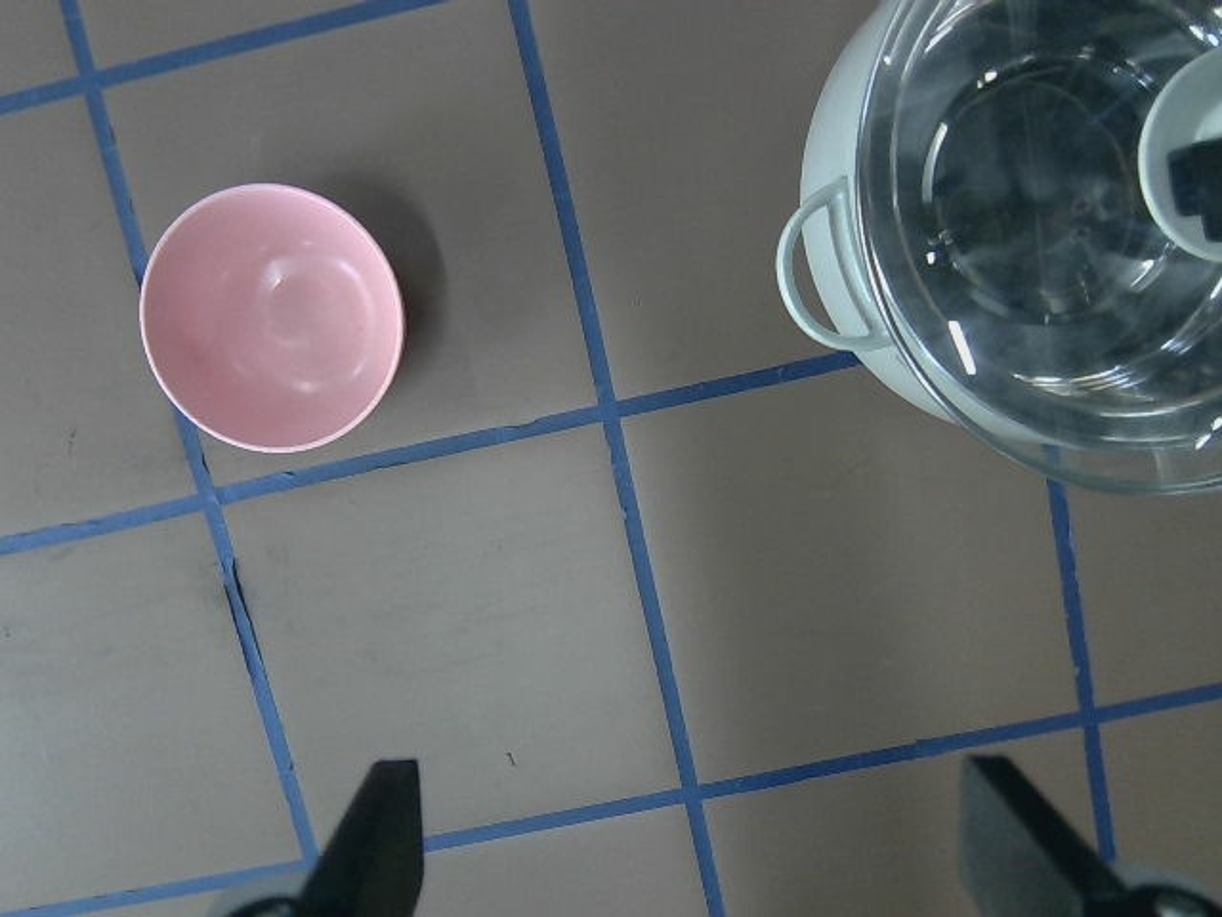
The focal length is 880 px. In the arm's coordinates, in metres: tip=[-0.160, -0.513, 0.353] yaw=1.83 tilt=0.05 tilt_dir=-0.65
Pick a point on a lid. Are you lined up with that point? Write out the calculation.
Lid: pixel (1054, 314)
Spot straight below the gripper: (662, 477)
Error right in the image ≈ 0.199 m
Error up in the image ≈ 0.090 m
Image right, in the arm's axes = (cos(yaw), sin(yaw)) = (cos(1.83), sin(1.83)) = (-0.256, 0.967)
Image up, in the arm's axes = (-sin(yaw), cos(yaw)) = (-0.967, -0.256)
Move = error right × image right + error up × image up = 0.199 × (-0.256, 0.967) + 0.090 × (-0.967, -0.256) = (-0.138, 0.169) m
Target = tip + move = (-0.160, -0.513) + (-0.138, 0.169) = (-0.298, -0.344) m
Length of the move = √((-0.138)² + 0.169²) = 0.218 m
Lined up (within 0.02 m)? 0.218 ≥ 0.02, so no
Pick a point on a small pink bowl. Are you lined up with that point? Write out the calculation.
Small pink bowl: pixel (270, 297)
Spot straight below the gripper: (662, 477)
Error right in the image ≈ -0.218 m
Error up in the image ≈ 0.103 m
Image right, in the arm's axes = (cos(yaw), sin(yaw)) = (cos(1.83), sin(1.83)) = (-0.256, 0.967)
Image up, in the arm's axes = (-sin(yaw), cos(yaw)) = (-0.967, -0.256)
Move = error right × image right + error up × image up = -0.218 × (-0.256, 0.967) + 0.103 × (-0.967, -0.256) = (-0.044, -0.237) m
Target = tip + move = (-0.160, -0.513) + (-0.044, -0.237) = (-0.204, -0.750) m
Length of the move = √((-0.044)² + (-0.237)²) = 0.241 m
Lined up (within 0.02 m)? 0.241 ≥ 0.02, so no
